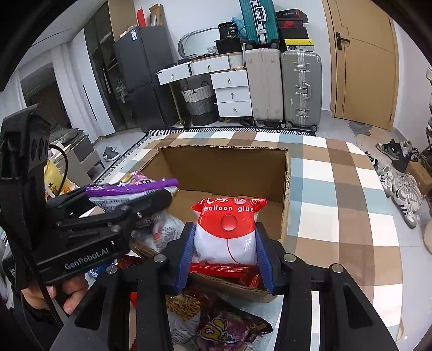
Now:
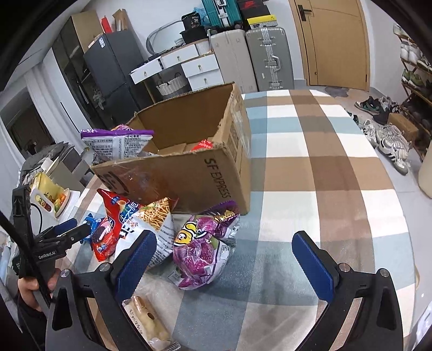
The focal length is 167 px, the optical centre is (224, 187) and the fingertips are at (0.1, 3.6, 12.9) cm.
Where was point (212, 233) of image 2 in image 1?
[243, 341]
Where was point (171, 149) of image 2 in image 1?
[194, 198]
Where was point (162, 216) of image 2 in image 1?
[191, 314]
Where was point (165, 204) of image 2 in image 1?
[197, 306]
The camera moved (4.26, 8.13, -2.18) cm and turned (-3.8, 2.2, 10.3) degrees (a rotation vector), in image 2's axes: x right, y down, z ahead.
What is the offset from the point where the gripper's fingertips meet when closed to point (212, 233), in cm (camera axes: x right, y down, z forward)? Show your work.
In image 1: (243, 341)
Lens distortion: too large to triangulate
Depth ~ 12.3 cm
Right of the camera = (x - centre x) * depth / focal length = (212 - 224) * 12.3 / 167 = -0.9 cm
Down from the camera = (y - centre y) * depth / focal length = (233 - 187) * 12.3 / 167 = 3.4 cm
Offset = (right, down, depth) - fingertips = (-0.9, 3.4, 12.3) - (0.1, 3.6, 12.9) = (-1.0, -0.2, -0.6) cm
Would the fingertips close on that exact spot? yes
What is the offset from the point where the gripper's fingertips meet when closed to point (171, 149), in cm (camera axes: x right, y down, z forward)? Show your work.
In image 1: (194, 198)
Lens distortion: small
With the camera's turn undone = (194, 198) rotated by (3.8, -2.2, -10.3) degrees = (189, 193)
Shift in y = 193 - 149 = 44 px
Pixels from centre = 193 - 187 = 6 px
Depth = (focal length * move down - pixels from centre * move ahead) / shift = (167 * 8.13 - 6 * (-2.18)) / 44 = (1357.71 - (-13.08)) / 44 = 1370.79 / 44 = 31.2 cm
Right of the camera ~ -10.4 cm
Down from the camera ~ -7.4 cm
Offset = (right, down, depth) - fingertips = (-10.4, -7.4, 31.2) - (0.1, 3.6, 12.9) = (-10.5, -11.0, 18.3) cm
Would the fingertips close on that exact spot? no
